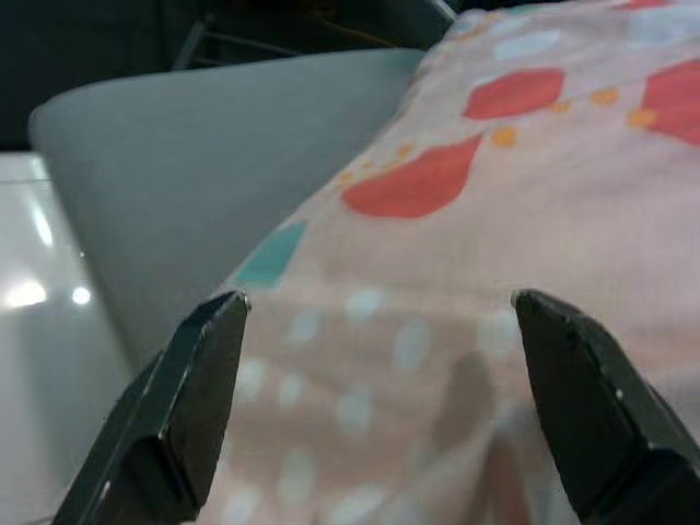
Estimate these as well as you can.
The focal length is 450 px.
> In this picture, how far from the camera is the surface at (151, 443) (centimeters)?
Around 6.8 cm.
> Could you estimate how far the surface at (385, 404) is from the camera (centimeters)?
Around 13.4 cm.
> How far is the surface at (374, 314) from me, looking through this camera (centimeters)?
Around 14.7 cm.
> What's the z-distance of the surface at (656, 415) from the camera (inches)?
Around 2.8 in.
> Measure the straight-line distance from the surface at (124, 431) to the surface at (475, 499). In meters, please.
Around 0.085 m.
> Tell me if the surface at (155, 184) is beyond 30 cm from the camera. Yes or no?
Yes.
